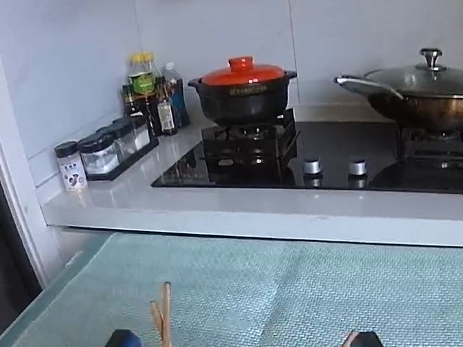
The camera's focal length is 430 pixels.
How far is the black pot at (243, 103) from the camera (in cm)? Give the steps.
Actual span: about 20.0 cm
Edge pixels: (200, 103), (288, 96)
Span in pixels = sqrt((288 - 200)^2 + (103 - 96)^2) = 88 px
Depth = focal length * actual span / span in pixels = 430 * 20.0 / 88 = 97.7 cm
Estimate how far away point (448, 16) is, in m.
0.946
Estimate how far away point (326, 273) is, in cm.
64.5
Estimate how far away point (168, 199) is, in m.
0.821
